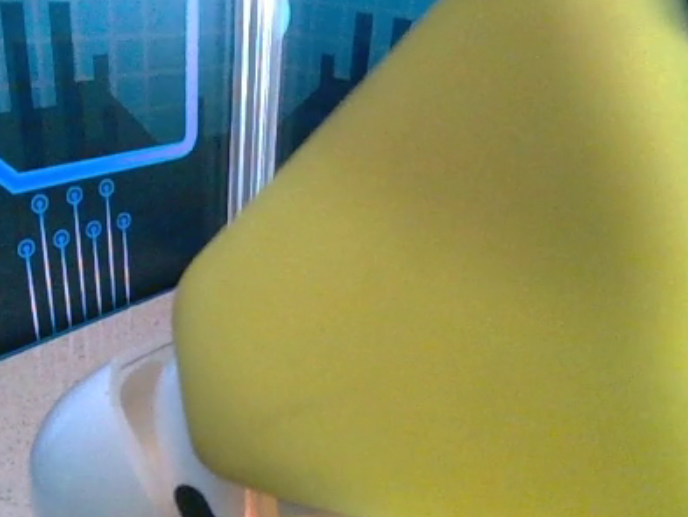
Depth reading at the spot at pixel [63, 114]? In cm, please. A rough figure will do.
60 cm

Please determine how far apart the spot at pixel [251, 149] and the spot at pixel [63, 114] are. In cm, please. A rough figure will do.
23 cm

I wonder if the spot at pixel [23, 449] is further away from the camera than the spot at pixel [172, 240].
no

